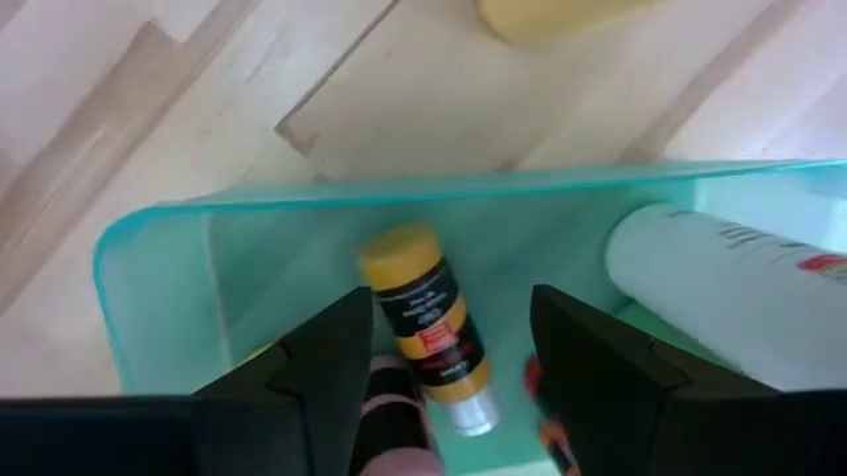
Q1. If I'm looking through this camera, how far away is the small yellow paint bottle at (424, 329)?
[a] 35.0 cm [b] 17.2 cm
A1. [b] 17.2 cm

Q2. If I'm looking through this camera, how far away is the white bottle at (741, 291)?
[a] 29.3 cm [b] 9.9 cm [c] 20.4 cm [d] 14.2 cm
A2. [d] 14.2 cm

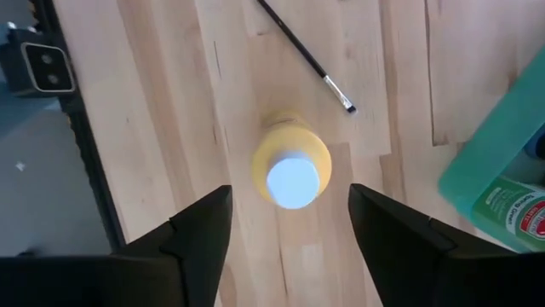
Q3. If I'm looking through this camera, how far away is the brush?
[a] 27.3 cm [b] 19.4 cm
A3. [a] 27.3 cm

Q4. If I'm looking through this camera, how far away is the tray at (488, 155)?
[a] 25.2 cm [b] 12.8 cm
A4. [a] 25.2 cm

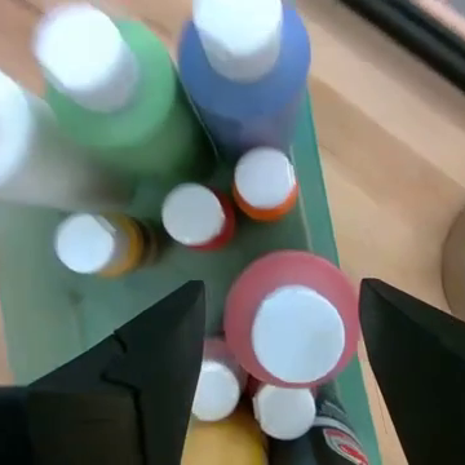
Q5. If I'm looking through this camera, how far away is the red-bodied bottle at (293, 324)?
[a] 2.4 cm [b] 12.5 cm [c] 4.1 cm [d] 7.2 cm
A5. [b] 12.5 cm

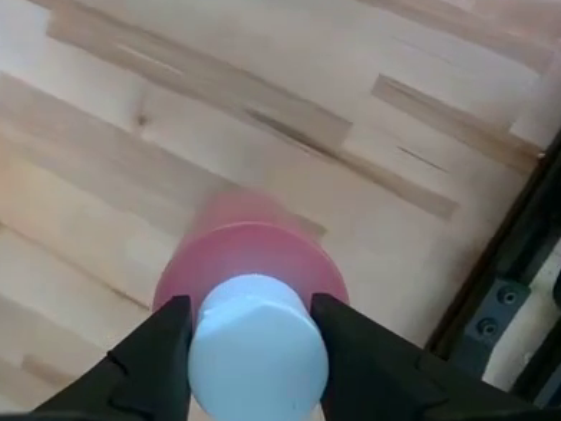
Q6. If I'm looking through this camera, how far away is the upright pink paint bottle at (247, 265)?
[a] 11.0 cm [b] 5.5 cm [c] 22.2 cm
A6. [a] 11.0 cm

